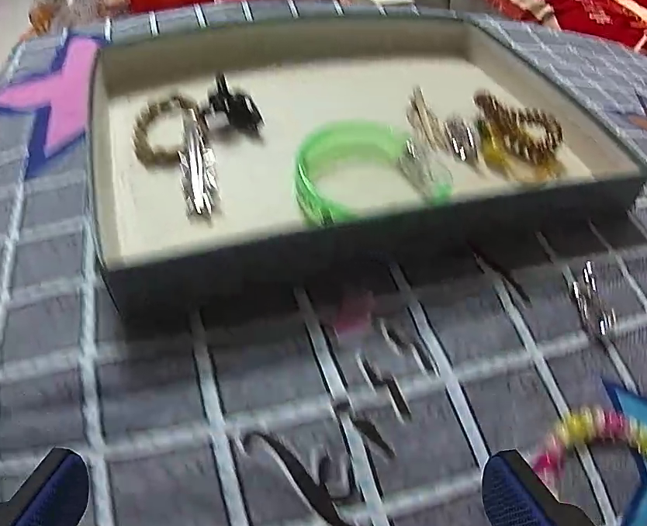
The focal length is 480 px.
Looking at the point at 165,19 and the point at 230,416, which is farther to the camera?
the point at 165,19

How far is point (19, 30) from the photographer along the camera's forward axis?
186.0 cm

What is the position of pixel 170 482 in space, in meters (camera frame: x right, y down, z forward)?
(-0.049, 0.070, 0.136)

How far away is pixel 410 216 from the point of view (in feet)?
0.595

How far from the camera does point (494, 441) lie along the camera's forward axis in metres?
0.156

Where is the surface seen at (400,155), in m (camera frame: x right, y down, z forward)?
(0.040, -0.056, 0.242)

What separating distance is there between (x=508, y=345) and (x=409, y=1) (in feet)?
5.655

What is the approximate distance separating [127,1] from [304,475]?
2.585ft

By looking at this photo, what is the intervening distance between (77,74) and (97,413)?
0.934ft

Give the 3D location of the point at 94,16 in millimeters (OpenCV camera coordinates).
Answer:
(-380, -439, 682)

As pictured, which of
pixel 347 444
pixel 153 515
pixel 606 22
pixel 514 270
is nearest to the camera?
pixel 153 515

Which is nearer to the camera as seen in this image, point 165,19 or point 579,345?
point 579,345

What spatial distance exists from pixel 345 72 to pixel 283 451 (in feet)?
0.862

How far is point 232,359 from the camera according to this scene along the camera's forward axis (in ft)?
0.551

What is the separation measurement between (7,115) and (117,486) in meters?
0.279

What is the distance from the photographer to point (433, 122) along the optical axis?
0.280 metres

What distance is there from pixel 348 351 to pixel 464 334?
0.049 m

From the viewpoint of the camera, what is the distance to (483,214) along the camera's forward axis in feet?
0.649

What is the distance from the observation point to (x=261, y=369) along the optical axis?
16.6 centimetres

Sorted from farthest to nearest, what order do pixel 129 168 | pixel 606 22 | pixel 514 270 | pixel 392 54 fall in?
pixel 606 22 → pixel 392 54 → pixel 129 168 → pixel 514 270

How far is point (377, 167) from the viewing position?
245 millimetres

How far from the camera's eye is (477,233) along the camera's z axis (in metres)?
0.209

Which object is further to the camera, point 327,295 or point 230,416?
point 327,295
